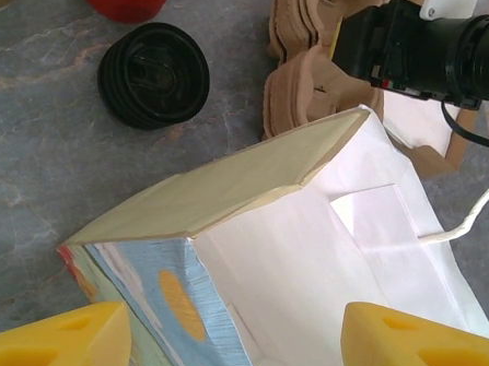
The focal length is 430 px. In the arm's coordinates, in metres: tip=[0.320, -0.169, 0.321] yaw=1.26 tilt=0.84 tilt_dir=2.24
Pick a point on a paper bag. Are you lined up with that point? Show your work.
Paper bag: pixel (330, 184)
Where the gripper would land, going straight down: (42, 274)
Error right in the image ~ 0.111 m
Error up in the image ~ 0.051 m
Image right, in the arm's axes = (cos(yaw), sin(yaw)) = (cos(1.26), sin(1.26)) = (0.306, 0.952)
Image up, in the arm's axes = (-sin(yaw), cos(yaw)) = (-0.952, 0.306)
Move = error right * image right + error up * image up = 0.111 * (0.306, 0.952) + 0.051 * (-0.952, 0.306) = (-0.015, 0.121) m
Goal = tip + move = (0.320, -0.169) + (-0.015, 0.121) = (0.305, -0.048) m
Length of the move = sqrt((-0.015)**2 + 0.121**2) = 0.122 m
Lined up (within 0.02 m)? 0.122 >= 0.02, so no
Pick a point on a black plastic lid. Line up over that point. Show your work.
Black plastic lid: pixel (153, 73)
Where the gripper would land, going straight down: (42, 274)
Error right in the image ~ 0.074 m
Error up in the image ~ 0.175 m
Image right, in the arm's axes = (cos(yaw), sin(yaw)) = (cos(1.26), sin(1.26)) = (0.306, 0.952)
Image up, in the arm's axes = (-sin(yaw), cos(yaw)) = (-0.952, 0.306)
Move = error right * image right + error up * image up = 0.074 * (0.306, 0.952) + 0.175 * (-0.952, 0.306) = (-0.144, 0.124) m
Goal = tip + move = (0.320, -0.169) + (-0.144, 0.124) = (0.176, -0.045) m
Length of the move = sqrt((-0.144)**2 + 0.124**2) = 0.190 m
Lined up to begin with (within 0.02 m)? 0.190 >= 0.02, so no
